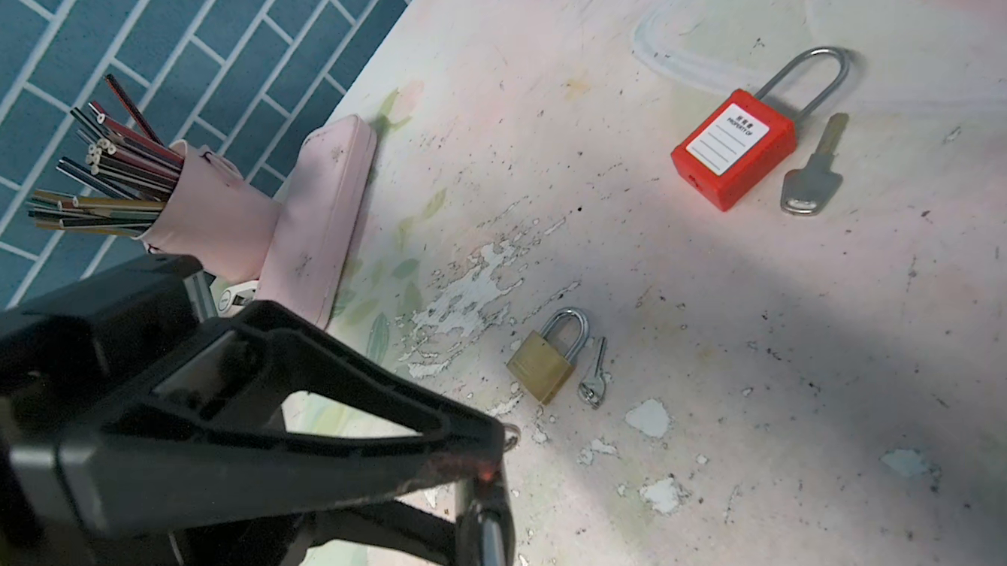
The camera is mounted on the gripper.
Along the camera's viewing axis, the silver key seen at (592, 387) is 279 millimeters out.
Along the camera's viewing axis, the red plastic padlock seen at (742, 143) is 255 millimeters out.
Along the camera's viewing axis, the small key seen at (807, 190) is 249 millimeters out.
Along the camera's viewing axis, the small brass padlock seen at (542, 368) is 292 millimeters out.
